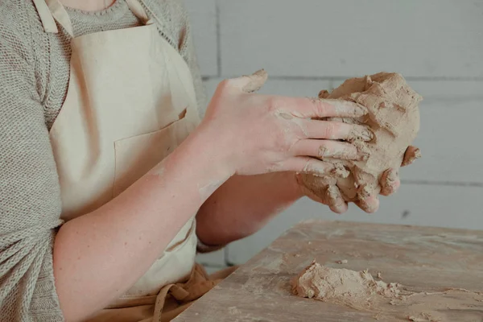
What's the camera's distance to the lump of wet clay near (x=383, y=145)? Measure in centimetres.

roughly 88.8 centimetres

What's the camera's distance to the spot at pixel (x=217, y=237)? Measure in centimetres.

roughly 110.8 centimetres

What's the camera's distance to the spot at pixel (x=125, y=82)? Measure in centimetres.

roughly 92.1 centimetres

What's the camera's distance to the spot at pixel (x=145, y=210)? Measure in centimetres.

roughly 83.5 centimetres

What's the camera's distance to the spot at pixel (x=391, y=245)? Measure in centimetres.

roughly 100.0 centimetres

